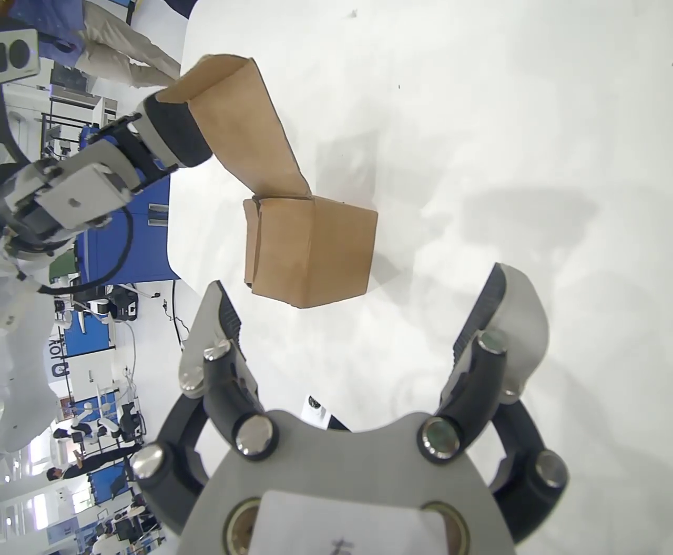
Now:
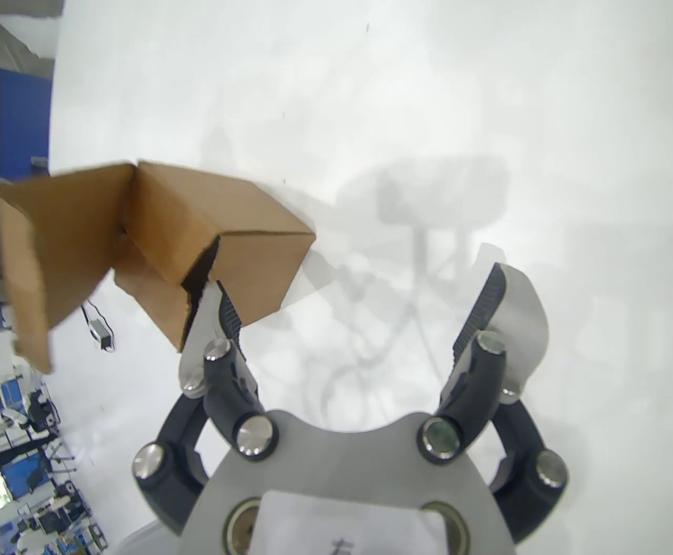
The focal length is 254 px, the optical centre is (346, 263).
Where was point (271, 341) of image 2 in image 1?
[333, 330]
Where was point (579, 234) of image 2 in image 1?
[577, 219]
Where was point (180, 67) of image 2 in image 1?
hidden
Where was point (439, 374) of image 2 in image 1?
hidden
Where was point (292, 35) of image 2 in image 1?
[345, 102]
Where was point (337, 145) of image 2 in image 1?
[381, 174]
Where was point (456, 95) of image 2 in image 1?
[465, 127]
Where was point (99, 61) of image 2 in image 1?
hidden
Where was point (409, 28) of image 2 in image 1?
[428, 86]
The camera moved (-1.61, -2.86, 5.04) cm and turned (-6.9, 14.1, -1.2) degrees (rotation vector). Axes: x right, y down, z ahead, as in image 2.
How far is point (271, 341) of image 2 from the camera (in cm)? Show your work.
Match in image 1: (333, 330)
Lens distortion: small
Corrected for the turn = (333, 330) rotated by (6.9, -14.1, 1.2) degrees = (268, 299)
Shift in y = 299 - 341 = -42 px
Pixels from centre = 299 - 263 = 36 px
Depth = (focal length * move down - pixels from centre * move ahead) / shift = (254 * (-2.86) - 36 * 5.04) / (-42) = (-726.44 - 181.44) / (-42) = -907.88 / (-42) = 21.6 cm
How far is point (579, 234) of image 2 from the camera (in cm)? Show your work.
Match in image 1: (577, 219)
Lens distortion: small
Corrected for the turn = (577, 219) rotated by (6.9, -14.1, 1.2) degrees = (487, 200)
Shift in x = 487 - 579 = -92 px
Pixels from centre = 487 - 346 = 141 px
Depth = (focal length * move right - pixels from centre * move ahead) / shift = (254 * (-1.61) - 141 * 5.04) / (-92) = (-408.94 - 710.64) / (-92) = -1119.58 / (-92) = 12.2 cm
